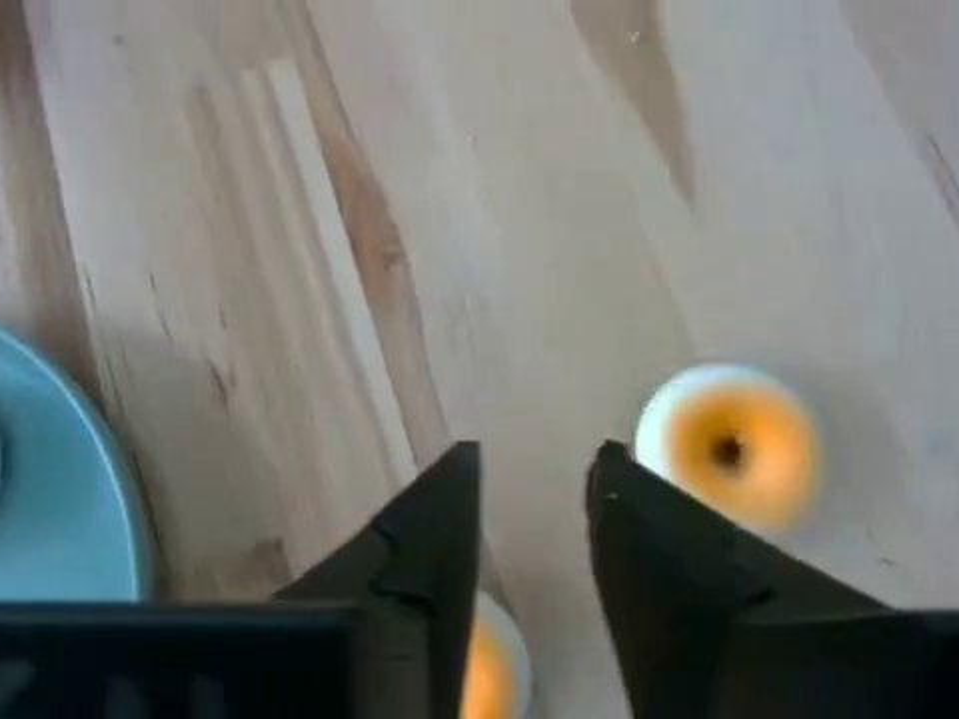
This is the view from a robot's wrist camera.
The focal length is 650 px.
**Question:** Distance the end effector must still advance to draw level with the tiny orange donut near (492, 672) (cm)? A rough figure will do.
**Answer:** 3 cm

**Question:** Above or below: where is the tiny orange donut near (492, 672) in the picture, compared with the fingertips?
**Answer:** below

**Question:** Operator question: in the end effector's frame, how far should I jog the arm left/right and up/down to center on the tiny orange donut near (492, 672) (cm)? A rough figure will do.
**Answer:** left: 1 cm and down: 7 cm

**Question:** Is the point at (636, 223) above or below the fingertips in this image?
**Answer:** above

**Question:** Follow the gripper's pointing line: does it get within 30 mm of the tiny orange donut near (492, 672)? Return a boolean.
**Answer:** false

